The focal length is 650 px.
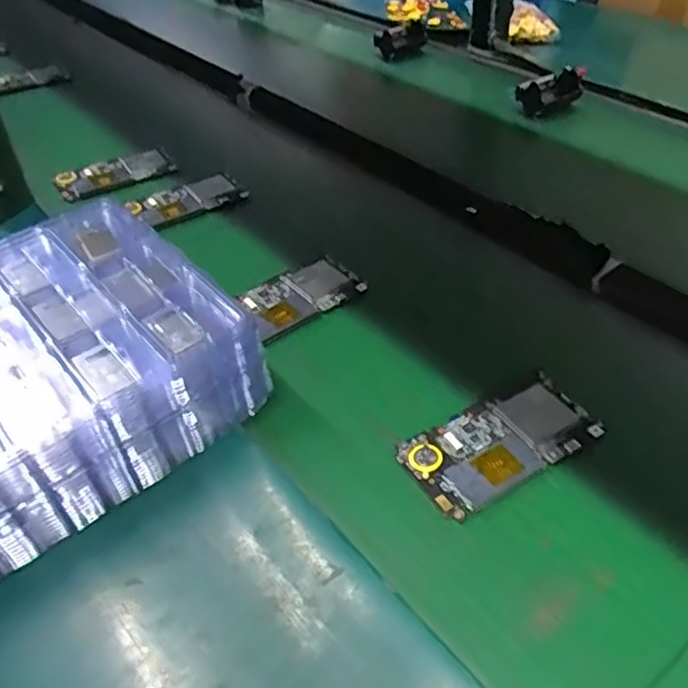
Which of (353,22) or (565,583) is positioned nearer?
(565,583)

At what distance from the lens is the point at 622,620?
316mm

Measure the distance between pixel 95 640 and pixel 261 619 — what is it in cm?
8.5

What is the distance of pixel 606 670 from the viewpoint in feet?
0.99

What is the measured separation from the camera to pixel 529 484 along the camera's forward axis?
0.38 m

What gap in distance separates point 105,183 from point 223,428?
16.46 inches

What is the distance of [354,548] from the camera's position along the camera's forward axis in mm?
352

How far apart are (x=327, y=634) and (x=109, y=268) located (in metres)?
0.28

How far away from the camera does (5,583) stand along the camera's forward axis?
1.193ft

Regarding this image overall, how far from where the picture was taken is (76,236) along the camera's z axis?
1.632ft

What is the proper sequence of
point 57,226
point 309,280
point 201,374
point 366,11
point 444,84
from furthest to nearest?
point 366,11 → point 444,84 → point 309,280 → point 57,226 → point 201,374

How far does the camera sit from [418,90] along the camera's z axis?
985 millimetres

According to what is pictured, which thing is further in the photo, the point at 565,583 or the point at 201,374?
the point at 201,374

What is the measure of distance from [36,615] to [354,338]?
0.957 feet

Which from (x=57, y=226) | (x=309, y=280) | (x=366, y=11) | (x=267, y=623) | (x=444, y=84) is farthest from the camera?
(x=366, y=11)

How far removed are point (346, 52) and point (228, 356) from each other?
1.26m

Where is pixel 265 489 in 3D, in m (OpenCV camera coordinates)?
(-0.046, 0.085, 0.384)

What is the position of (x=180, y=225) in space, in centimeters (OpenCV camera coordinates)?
(-16.1, -11.7, 65.5)

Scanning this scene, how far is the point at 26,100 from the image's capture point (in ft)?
2.86

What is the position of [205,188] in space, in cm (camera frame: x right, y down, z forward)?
(-14.4, -16.2, 68.9)

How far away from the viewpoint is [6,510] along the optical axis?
0.34 meters

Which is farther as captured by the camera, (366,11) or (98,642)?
(366,11)

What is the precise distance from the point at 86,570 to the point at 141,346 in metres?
0.13
